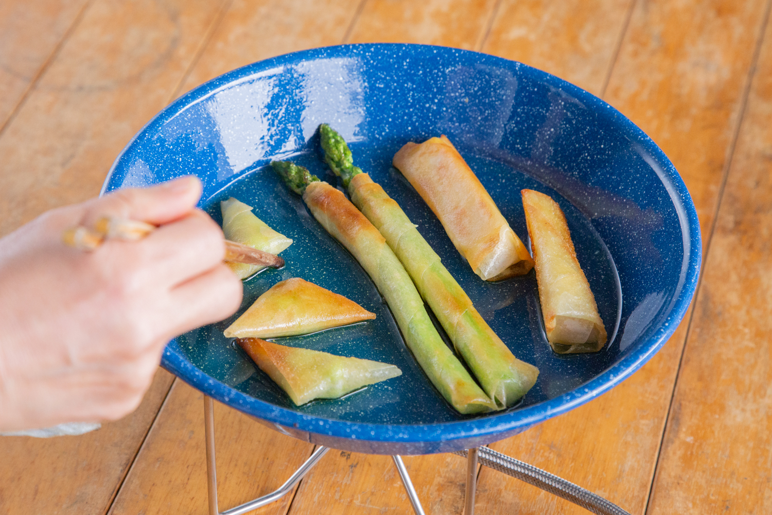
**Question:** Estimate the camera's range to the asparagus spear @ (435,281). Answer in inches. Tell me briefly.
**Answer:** The z-distance from the camera to the asparagus spear @ (435,281) is 19.1 inches.

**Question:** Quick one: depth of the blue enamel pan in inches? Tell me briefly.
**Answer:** From where the picture was taken, the blue enamel pan is about 21.8 inches away.

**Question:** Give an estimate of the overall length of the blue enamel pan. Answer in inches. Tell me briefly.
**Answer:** Tip to tip, the blue enamel pan measures about 11.5 inches.

